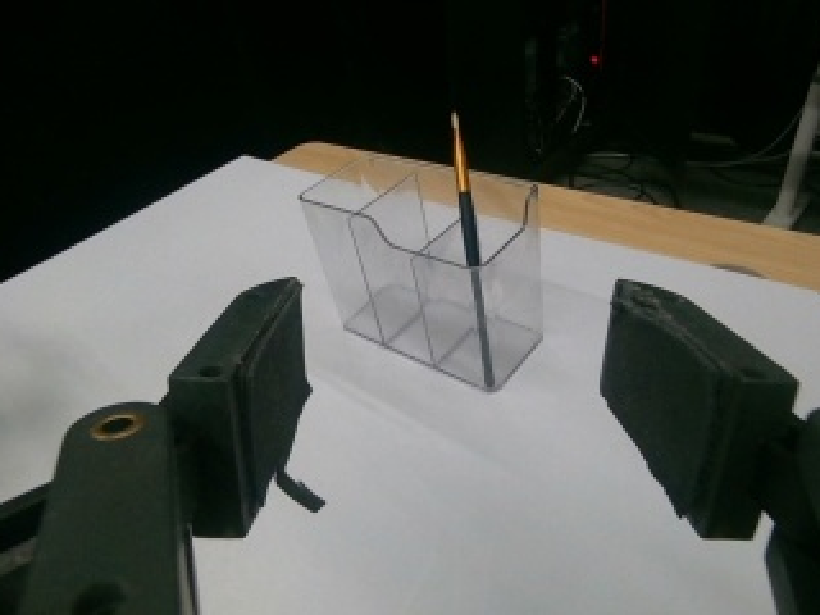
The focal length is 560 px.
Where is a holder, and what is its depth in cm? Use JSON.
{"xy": [426, 270], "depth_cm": 28.4}
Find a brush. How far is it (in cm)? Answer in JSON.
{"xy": [467, 213], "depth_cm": 30.4}
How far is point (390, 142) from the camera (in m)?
1.58
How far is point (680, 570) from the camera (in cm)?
22.5
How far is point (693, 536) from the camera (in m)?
0.23
